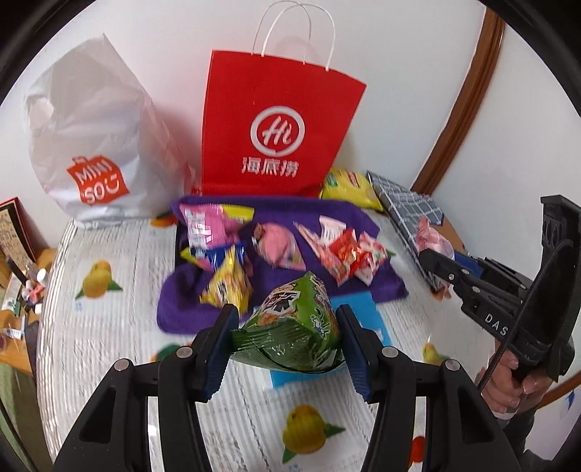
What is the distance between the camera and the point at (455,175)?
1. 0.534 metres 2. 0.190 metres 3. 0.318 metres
1

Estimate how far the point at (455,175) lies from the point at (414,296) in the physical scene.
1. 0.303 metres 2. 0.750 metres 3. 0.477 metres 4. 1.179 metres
3

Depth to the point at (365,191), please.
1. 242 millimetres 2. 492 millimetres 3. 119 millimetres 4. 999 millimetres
2

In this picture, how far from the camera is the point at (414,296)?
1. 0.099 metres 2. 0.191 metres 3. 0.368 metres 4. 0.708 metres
3

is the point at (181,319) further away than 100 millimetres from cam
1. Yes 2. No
1

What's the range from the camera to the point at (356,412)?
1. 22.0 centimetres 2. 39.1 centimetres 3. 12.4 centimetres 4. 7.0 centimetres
1

